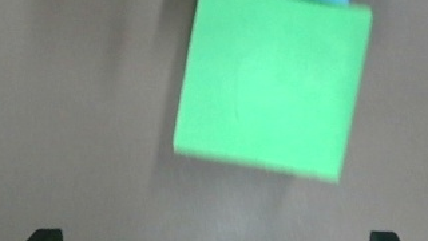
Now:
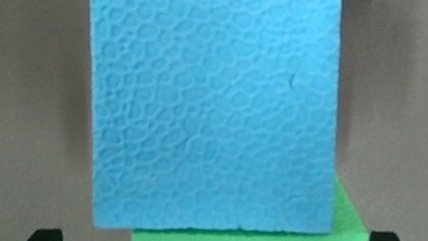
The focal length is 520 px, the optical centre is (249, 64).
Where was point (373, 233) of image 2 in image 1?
on the gripper
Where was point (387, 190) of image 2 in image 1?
[380, 48]
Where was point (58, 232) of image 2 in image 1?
on the gripper
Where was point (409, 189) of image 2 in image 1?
[398, 49]
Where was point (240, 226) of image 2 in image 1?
out of view
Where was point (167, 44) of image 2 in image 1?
out of view
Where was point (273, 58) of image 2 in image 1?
out of view
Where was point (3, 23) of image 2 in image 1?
out of view
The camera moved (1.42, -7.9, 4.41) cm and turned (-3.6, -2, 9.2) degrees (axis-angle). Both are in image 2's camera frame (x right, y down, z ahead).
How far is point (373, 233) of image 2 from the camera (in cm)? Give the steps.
In image 1: it moves with the camera, so can't triangulate
Depth ≈ 14.7 cm
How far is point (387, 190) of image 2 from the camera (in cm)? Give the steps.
In image 1: (380, 48)
Lens distortion: small
Without the rotation = (380, 48) rotated by (3.6, 2, -9.2) degrees = (393, -8)
Parallax in y = -8 - 190 = -198 px
Pixels from centre = -8 - 64 = -72 px
Depth = (focal length × move down - pixels from centre × move ahead) / parallax = (520 × (-7.9) - (-72) × 4.41) / (-198) = (-4108 - (-317.52)) / (-198) = -3790.48 / (-198) = 19.1 cm
